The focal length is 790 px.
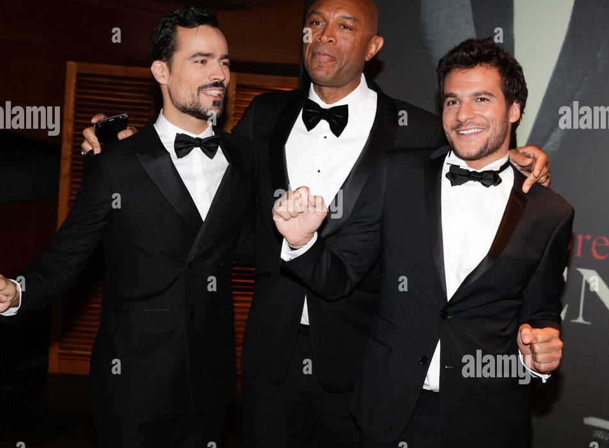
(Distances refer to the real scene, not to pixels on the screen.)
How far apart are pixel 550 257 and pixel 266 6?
290 inches

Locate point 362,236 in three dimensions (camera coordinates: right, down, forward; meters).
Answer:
(0.19, 0.04, 2.57)

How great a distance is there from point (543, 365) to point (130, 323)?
4.17 ft

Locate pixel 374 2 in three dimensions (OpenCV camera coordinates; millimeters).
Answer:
(354, -1116, 4007)

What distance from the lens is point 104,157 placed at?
258cm

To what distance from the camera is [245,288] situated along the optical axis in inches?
225

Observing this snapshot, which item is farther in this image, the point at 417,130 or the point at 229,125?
the point at 229,125

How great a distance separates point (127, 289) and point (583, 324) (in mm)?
2244

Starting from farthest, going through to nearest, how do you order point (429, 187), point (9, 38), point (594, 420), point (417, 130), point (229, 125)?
point (9, 38), point (229, 125), point (594, 420), point (417, 130), point (429, 187)

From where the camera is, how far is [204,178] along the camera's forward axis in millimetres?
2693

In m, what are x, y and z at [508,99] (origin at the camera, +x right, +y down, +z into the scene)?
(0.63, -0.38, 2.46)

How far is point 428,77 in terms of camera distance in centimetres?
395

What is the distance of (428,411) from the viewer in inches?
92.0

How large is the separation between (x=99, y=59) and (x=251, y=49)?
1.92m

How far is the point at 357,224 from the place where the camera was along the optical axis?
8.50 feet

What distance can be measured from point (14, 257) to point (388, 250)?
6.01 meters

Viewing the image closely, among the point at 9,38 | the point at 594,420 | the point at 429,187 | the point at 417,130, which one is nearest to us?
the point at 429,187

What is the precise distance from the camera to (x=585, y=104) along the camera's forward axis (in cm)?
372

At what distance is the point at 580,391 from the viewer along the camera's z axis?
12.3 ft

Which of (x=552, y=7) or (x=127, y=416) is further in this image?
(x=552, y=7)

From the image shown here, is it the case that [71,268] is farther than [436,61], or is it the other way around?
[436,61]

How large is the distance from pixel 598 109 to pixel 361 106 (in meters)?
1.36

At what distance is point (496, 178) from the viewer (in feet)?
7.80
